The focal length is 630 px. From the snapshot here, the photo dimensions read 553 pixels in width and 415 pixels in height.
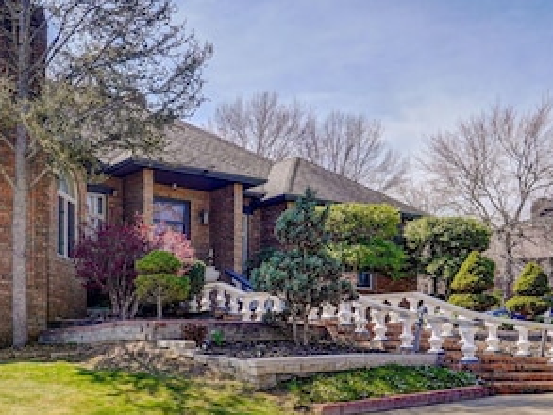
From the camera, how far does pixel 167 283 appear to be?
12.6m

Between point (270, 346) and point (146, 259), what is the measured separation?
10.7 feet

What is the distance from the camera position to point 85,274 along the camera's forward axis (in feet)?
44.0

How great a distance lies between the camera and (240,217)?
20.0 m

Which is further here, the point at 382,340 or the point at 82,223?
the point at 82,223

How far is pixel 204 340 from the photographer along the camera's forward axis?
11.0 metres

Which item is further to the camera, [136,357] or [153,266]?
[153,266]

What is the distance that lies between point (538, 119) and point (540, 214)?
14.3 feet

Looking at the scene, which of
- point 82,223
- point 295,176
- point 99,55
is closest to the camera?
point 99,55

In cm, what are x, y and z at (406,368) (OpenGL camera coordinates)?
(208, -266, -1044)

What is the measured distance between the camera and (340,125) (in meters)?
42.2

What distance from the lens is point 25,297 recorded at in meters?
12.2

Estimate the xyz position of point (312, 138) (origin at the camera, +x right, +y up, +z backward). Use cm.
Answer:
(213, 433, -4184)

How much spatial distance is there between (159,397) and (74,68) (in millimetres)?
7422

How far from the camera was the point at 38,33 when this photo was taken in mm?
13436

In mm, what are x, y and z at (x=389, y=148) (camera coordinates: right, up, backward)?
(7027, 3665, -42167)

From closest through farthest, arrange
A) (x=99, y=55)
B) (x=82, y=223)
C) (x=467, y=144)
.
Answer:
(x=99, y=55) → (x=82, y=223) → (x=467, y=144)

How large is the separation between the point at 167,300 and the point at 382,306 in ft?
15.4

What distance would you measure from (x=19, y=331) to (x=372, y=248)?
39.9 ft

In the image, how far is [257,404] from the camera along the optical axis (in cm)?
809

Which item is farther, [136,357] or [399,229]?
[399,229]

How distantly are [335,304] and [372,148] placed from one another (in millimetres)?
31509

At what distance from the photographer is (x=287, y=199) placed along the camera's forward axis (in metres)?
21.3
